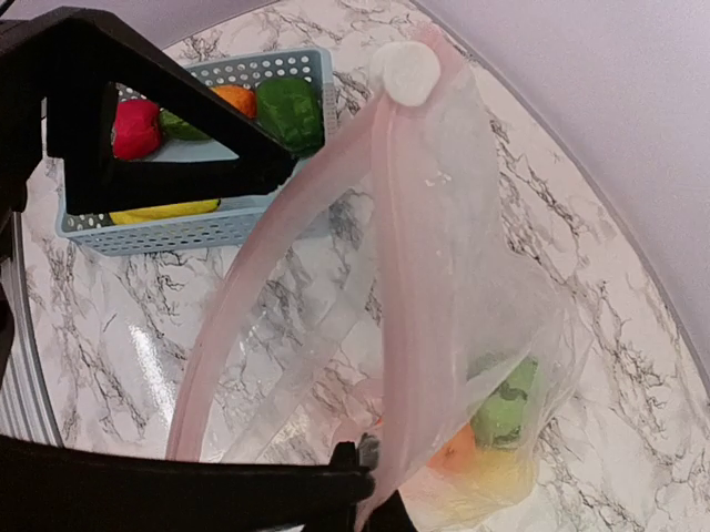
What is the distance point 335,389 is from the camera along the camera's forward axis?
34.1 centimetres

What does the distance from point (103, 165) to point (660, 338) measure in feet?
1.72

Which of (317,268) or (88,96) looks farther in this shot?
(317,268)

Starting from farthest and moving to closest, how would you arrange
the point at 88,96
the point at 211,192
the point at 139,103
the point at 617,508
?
the point at 139,103 > the point at 617,508 > the point at 211,192 > the point at 88,96

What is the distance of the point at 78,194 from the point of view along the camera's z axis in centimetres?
10.2

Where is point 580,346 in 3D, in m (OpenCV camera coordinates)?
(0.247, 0.088, 0.344)

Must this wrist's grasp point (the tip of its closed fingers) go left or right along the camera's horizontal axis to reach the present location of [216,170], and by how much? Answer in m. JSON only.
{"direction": "left", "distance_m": 0.042}

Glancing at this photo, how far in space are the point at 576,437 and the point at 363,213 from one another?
0.33 metres

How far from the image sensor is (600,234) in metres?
0.39

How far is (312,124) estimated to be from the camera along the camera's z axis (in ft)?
1.26

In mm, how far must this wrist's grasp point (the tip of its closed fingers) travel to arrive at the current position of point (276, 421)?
264

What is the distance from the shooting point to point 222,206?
40.2 cm

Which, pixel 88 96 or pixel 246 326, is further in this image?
pixel 246 326

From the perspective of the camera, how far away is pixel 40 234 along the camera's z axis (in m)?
0.41

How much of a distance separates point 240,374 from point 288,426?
0.07m

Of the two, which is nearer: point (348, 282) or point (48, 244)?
point (348, 282)

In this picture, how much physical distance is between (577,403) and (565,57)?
1.328ft

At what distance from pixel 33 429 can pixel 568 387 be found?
1.983ft

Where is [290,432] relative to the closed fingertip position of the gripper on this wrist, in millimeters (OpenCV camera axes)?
(-53, 105, 234)

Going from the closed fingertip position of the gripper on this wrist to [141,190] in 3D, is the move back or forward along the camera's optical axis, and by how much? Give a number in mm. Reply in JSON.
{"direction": "forward", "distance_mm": 18}

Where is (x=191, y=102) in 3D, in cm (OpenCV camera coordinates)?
(-4.3, -4.5, 9.4)

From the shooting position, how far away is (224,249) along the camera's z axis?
0.39m

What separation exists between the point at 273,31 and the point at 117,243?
1.306 ft

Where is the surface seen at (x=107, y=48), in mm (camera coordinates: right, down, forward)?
(-62, -56, 75)

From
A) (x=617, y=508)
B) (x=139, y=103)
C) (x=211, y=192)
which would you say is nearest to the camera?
(x=211, y=192)

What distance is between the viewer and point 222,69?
15.37 inches

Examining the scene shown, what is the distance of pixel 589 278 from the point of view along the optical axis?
36.9 cm
